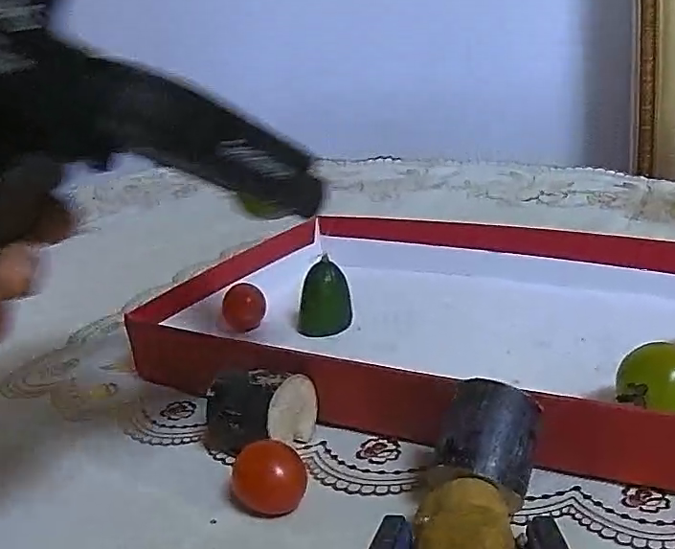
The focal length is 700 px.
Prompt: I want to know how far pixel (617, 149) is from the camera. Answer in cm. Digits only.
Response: 101.4

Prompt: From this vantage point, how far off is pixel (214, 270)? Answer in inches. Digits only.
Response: 16.1

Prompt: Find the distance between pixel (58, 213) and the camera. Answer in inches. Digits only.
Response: 7.7

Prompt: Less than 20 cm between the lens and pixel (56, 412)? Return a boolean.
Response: false

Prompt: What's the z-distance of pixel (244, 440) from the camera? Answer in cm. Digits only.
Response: 27.3

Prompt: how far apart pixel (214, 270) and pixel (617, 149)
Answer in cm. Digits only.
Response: 79.8

